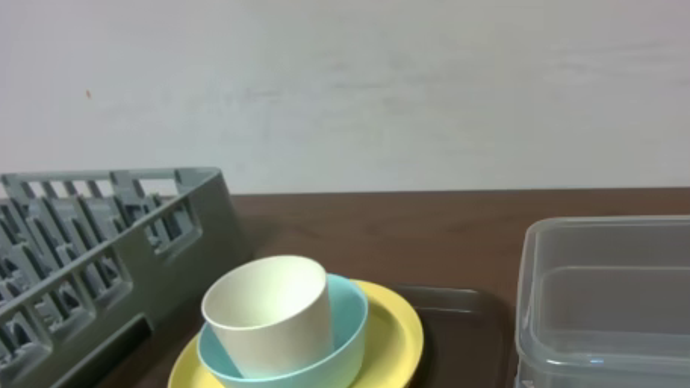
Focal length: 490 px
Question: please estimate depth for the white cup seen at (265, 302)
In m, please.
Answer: approx. 0.321 meters

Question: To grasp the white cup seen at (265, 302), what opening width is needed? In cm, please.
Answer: approx. 6.8 centimeters

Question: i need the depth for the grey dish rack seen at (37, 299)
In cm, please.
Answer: approx. 32.8 centimeters

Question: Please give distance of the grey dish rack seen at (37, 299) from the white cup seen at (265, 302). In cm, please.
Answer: approx. 15.7 centimeters

